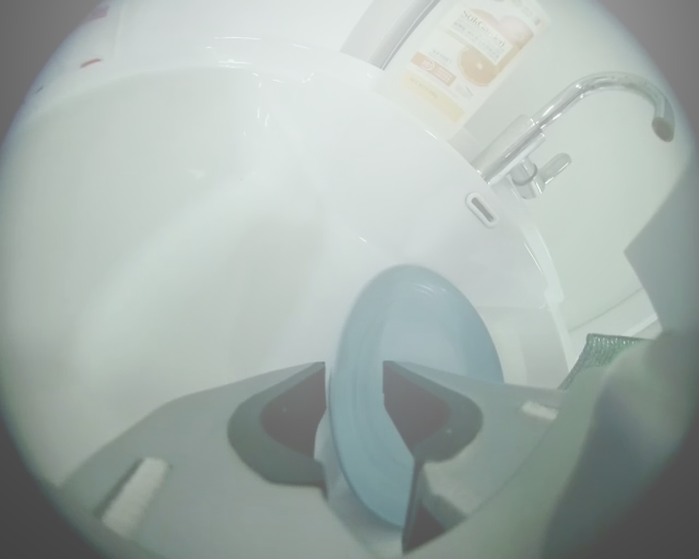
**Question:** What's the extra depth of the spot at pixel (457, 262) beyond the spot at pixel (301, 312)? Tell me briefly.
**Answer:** About 2.1 in.

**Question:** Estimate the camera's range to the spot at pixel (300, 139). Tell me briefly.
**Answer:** It's about 5.0 in away.

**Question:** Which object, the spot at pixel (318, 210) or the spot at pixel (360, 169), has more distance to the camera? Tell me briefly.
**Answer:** The spot at pixel (318, 210).

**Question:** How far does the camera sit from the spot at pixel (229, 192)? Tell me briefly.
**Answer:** 5.0 in or so.

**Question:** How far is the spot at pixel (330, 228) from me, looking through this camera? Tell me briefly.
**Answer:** Looks like 6.8 in.

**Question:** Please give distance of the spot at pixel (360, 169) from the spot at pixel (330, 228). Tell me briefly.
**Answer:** 2.7 in or so.

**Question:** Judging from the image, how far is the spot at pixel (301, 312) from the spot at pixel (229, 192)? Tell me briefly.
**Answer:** My estimate is 5.3 in.

